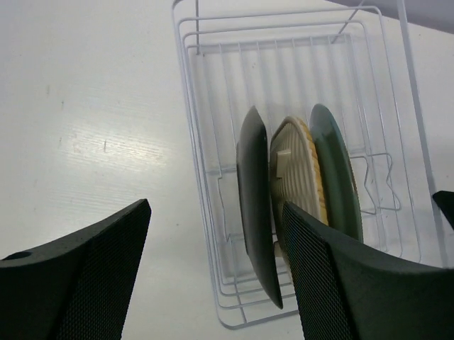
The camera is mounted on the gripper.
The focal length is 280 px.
What's the forward offset of the rack at column 279, row 61 from the fingertips along the tool axis? Give it in mm.
About 346 mm
What's the forward offset of the dark plate at column 252, row 144 from the fingertips along the tool axis? Give it in mm.
About 87 mm
Is the dark plate at column 252, row 144 leftwards compared to the claw?
No
